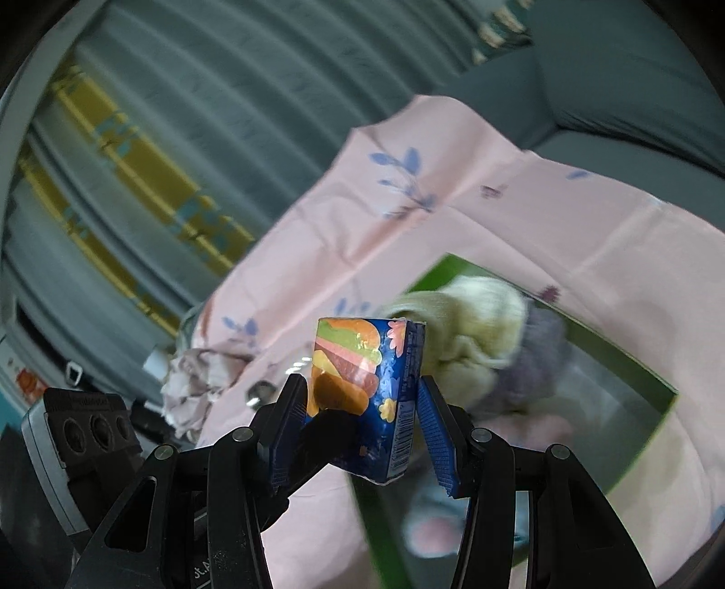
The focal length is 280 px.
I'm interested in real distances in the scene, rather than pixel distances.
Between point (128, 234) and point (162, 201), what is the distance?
0.791 feet

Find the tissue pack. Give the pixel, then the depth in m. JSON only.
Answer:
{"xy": [362, 371], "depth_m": 0.115}

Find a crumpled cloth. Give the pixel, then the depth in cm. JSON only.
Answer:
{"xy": [195, 380], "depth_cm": 70.5}

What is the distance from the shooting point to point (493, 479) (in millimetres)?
57

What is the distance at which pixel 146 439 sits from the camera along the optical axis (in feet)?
5.929

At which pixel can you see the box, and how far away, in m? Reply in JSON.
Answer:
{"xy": [431, 276], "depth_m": 0.301}

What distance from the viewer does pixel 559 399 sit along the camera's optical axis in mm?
178

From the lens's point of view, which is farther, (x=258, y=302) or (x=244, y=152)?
(x=244, y=152)

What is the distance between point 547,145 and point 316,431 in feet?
2.221

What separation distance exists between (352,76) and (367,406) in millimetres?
1123

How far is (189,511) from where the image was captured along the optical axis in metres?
0.055

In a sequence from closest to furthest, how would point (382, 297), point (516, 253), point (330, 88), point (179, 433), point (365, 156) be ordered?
1. point (516, 253)
2. point (382, 297)
3. point (365, 156)
4. point (179, 433)
5. point (330, 88)

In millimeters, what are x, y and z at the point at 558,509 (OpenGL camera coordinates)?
(49, -50, -43)

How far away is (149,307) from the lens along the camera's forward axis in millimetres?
1114

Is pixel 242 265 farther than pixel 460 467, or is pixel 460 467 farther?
pixel 242 265

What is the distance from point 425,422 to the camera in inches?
3.92

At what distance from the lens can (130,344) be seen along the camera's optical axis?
47.61 inches

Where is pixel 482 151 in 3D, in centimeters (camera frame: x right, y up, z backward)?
(26.3, 34.3, -49.3)

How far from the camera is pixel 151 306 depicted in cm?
110.8

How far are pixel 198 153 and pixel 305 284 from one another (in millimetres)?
767
